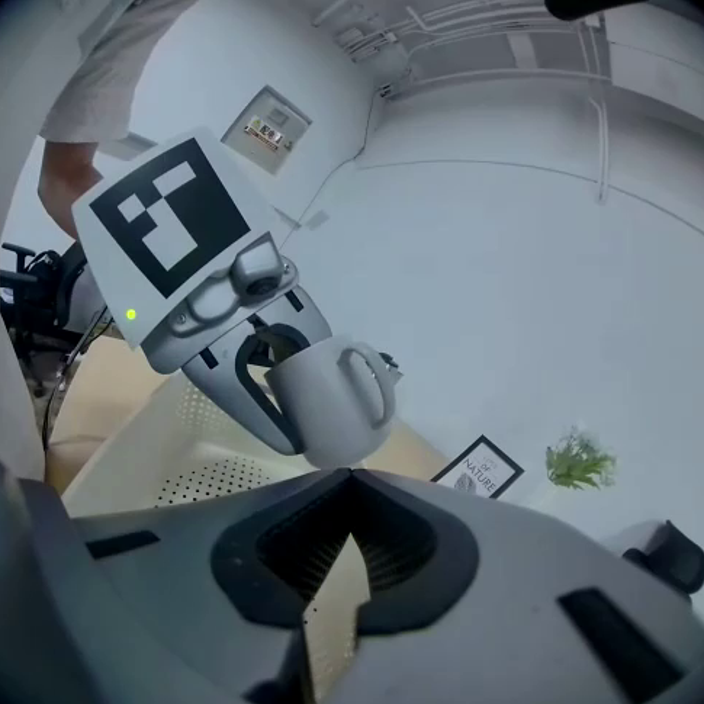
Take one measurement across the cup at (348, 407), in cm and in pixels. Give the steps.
True size ~ 8.8 cm
Opposite edges: (316, 344), (372, 454)
Apparent size = sqrt((372 - 316)**2 + (454 - 344)**2) = 123 px
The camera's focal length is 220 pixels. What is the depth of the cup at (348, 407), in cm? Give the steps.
Depth = focal length * true size / apparent size = 220 * 8.8 / 123 = 15.7 cm
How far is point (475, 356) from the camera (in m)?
0.808
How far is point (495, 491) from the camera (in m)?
0.435
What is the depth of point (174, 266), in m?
0.073
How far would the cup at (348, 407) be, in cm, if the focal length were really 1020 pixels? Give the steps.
Depth = focal length * true size / apparent size = 1020 * 8.8 / 123 = 73.0 cm
